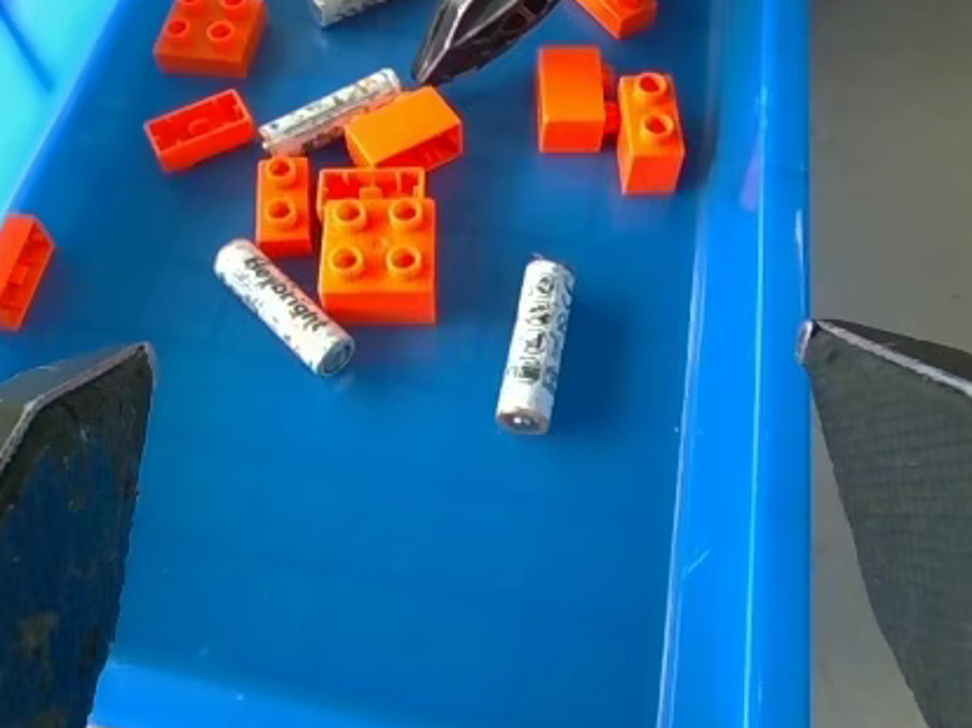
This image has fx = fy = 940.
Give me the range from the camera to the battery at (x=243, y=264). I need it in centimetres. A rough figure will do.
25 cm.
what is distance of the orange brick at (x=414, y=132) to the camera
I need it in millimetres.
267 mm.
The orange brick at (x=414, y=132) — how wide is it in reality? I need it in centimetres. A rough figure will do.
2 cm.
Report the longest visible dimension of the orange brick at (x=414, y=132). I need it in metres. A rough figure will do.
0.03 m.
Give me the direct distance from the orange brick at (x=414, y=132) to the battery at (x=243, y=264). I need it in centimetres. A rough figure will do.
6 cm.
